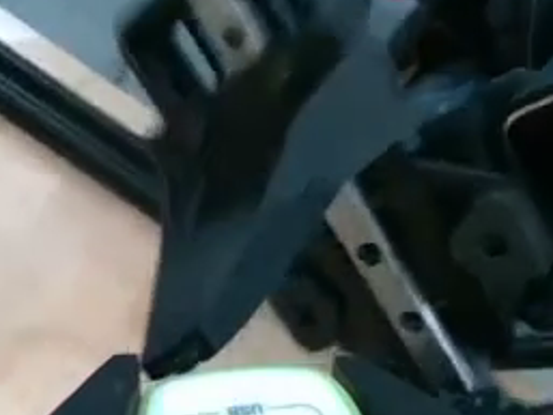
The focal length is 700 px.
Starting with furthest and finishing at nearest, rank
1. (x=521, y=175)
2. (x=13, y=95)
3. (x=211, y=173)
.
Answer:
(x=13, y=95), (x=521, y=175), (x=211, y=173)

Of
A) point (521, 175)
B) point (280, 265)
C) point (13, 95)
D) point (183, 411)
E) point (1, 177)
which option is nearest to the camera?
point (183, 411)

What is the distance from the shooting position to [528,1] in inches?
8.52

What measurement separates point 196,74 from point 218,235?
6.2 cm

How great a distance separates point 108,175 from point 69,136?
43mm

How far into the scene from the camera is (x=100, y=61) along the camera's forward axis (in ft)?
9.34

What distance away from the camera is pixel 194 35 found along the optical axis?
0.555ft

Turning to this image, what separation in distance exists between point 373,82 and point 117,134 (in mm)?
459

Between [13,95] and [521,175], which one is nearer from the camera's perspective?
[521,175]

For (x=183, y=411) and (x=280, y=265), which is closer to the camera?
(x=183, y=411)

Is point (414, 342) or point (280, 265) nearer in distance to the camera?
point (280, 265)

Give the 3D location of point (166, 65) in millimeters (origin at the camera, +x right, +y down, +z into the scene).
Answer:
(-28, -35, 173)

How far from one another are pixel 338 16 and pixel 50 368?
27.9 centimetres

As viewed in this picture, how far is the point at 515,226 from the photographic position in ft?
0.56

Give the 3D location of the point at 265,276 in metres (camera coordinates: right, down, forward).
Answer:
(-0.002, 0.012, 0.117)

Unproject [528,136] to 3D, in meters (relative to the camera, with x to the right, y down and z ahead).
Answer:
(0.056, -0.016, 0.171)

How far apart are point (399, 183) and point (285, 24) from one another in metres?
0.05

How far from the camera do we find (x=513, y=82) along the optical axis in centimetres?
17.7

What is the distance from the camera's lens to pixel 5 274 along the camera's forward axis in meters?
0.40

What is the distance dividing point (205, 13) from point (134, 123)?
47.9cm

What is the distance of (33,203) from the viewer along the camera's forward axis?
0.46 m

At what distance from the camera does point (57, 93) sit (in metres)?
0.57

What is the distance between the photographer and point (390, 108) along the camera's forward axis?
0.15 metres
